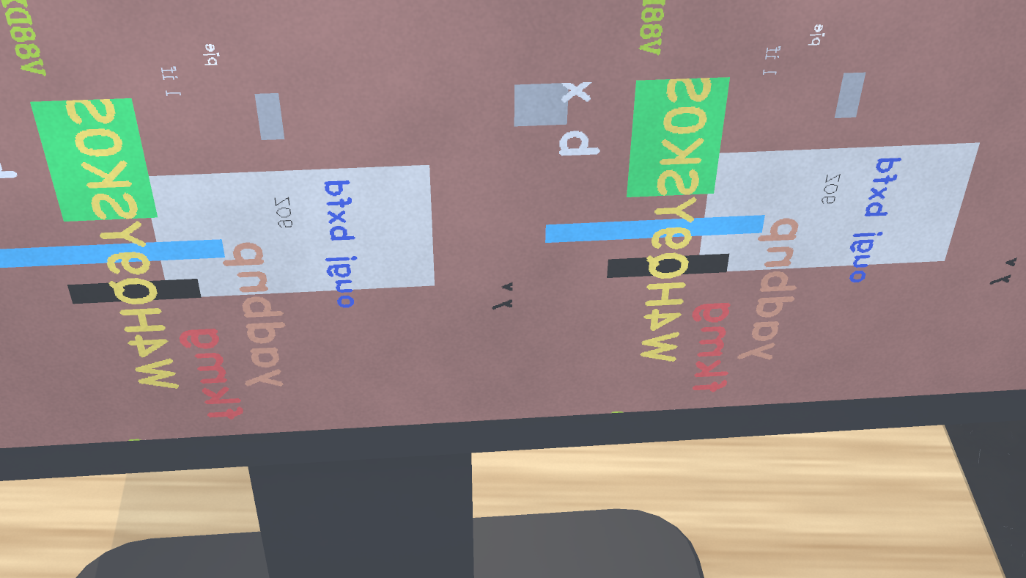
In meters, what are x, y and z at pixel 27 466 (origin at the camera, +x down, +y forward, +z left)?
(0.041, 0.261, 0.111)

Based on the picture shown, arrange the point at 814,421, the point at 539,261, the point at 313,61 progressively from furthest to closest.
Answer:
the point at 814,421, the point at 539,261, the point at 313,61

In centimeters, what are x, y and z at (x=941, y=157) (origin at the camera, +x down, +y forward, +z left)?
(-2.7, 23.0, -8.6)

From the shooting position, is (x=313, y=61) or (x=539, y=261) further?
(x=539, y=261)

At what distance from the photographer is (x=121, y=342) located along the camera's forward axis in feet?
0.790

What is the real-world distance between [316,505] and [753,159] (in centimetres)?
14.2

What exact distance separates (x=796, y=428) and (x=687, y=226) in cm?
7.0

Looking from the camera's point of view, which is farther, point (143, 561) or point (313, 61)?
point (143, 561)

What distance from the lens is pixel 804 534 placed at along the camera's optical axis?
0.425 metres

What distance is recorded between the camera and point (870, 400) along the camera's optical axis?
0.894 ft

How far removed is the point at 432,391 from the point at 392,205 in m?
0.051

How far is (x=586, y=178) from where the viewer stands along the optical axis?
0.741ft

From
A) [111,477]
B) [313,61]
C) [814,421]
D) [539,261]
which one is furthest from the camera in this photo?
[111,477]

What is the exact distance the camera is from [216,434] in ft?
0.851

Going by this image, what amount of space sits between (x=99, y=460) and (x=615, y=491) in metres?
0.227

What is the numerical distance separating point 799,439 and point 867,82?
26.9 cm

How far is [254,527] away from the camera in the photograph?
425mm

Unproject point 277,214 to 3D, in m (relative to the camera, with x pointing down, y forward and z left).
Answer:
(-0.015, 0.225, 0.046)

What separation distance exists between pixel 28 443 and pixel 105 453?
0.054 feet

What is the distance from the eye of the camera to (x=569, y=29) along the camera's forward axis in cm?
20.6

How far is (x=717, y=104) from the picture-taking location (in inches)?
8.59

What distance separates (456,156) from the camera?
220 mm

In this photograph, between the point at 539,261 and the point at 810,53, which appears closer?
the point at 810,53
